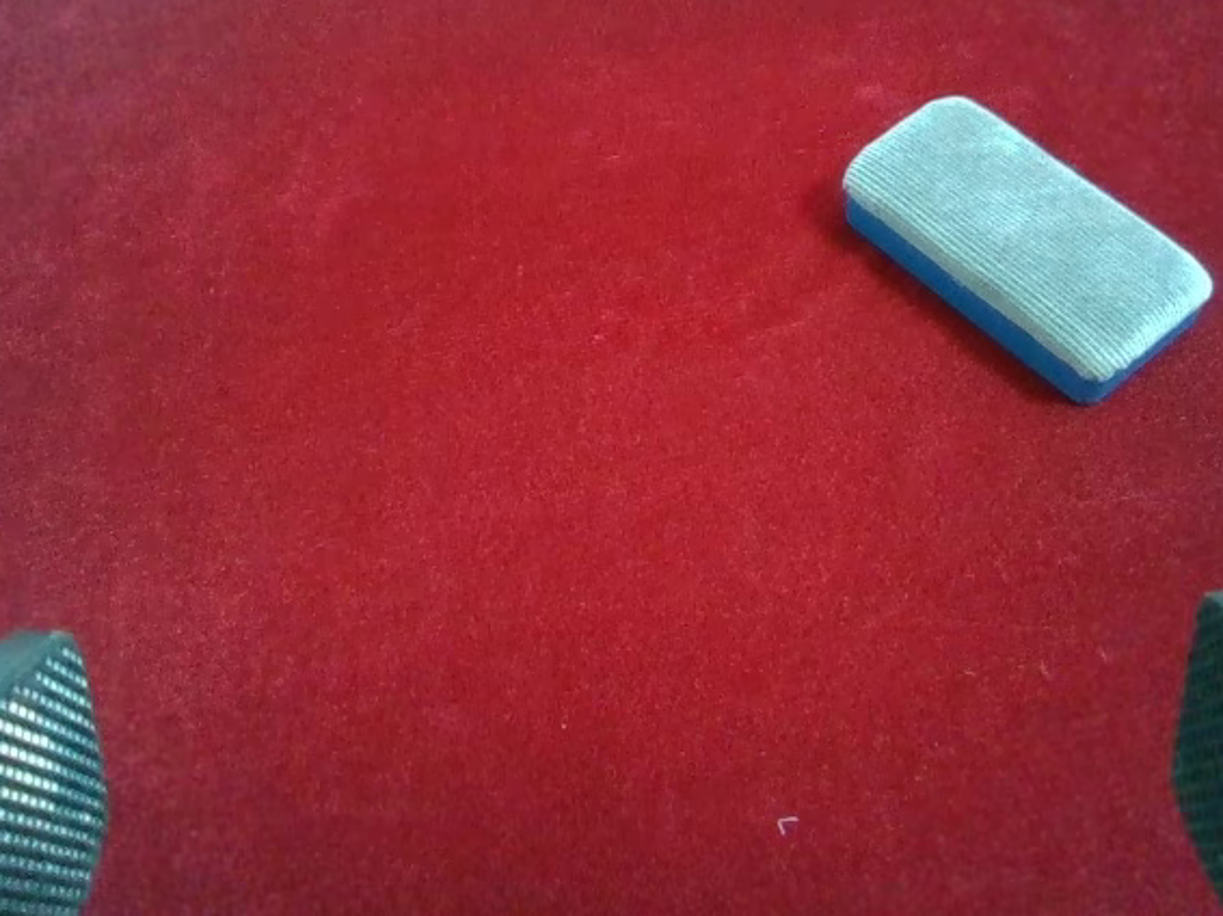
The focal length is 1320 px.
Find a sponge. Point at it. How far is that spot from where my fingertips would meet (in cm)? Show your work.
Where the fingertips would meet: at (639, 706), depth ≈ 12.0 cm
Sponge: at (1027, 240), depth ≈ 40.9 cm
Forward = object depth - fingertip depth = 40.9 - 12.0 = 28.9 cm
Right of the fingertips ≈ 12.8 cm
Down from the fingertips ≈ -7.7 cm
Total distance = √(forward² + right² + down²) = √(28.9² + 12.8² + (-7.7)²) = 32.5 cm
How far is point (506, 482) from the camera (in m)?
0.412
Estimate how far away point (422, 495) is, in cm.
41.3
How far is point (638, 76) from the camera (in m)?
0.504
